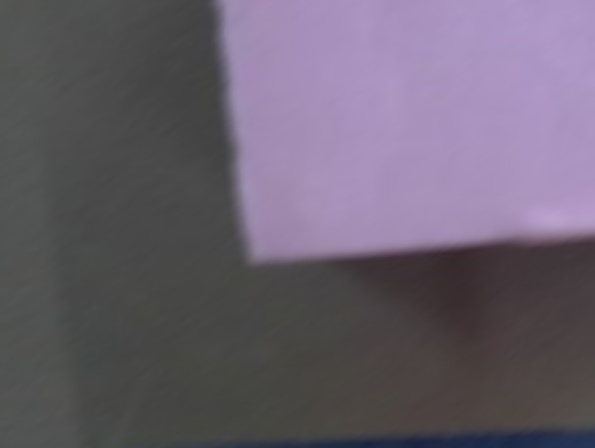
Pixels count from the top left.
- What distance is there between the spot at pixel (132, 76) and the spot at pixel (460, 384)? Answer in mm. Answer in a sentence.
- The straight-line distance between the spot at pixel (132, 76) and the spot at pixel (460, 384) is 70 millimeters.
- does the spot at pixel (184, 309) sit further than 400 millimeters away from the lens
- No.
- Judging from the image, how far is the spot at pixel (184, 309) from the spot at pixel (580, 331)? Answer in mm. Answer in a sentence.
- Going straight from the spot at pixel (184, 309) to the spot at pixel (580, 331) covers 62 millimeters.
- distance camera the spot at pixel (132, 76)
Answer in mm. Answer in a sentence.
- From where the picture was taken, the spot at pixel (132, 76) is about 172 millimeters away.
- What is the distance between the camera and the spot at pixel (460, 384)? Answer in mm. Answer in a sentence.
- The photo places the spot at pixel (460, 384) at a depth of 165 millimeters.
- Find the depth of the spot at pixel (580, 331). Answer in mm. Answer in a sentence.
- In camera coordinates, the spot at pixel (580, 331) has a depth of 163 millimeters.
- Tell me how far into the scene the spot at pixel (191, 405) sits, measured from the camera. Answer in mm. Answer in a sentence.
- The photo places the spot at pixel (191, 405) at a depth of 170 millimeters.
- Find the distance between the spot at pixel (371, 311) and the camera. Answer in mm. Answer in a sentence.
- Relative to the camera, the spot at pixel (371, 311) sits at a depth of 167 millimeters.
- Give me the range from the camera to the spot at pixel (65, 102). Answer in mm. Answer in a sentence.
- As far as I can tell, the spot at pixel (65, 102) is 174 millimeters from the camera.
